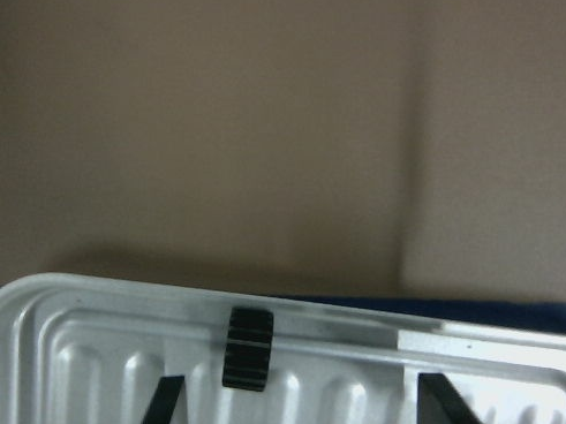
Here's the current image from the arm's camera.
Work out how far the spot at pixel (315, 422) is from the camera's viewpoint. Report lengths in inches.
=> Its depth is about 6.5 in.
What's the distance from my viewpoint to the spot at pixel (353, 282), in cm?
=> Close to 15.9 cm.
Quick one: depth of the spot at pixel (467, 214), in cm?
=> The camera is 15.5 cm from the spot at pixel (467, 214).
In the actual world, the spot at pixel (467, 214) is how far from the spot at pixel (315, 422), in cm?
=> It's about 7.8 cm.
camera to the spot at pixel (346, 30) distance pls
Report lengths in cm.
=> The depth is 14.4 cm.
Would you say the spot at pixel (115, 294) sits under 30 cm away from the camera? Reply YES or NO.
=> YES
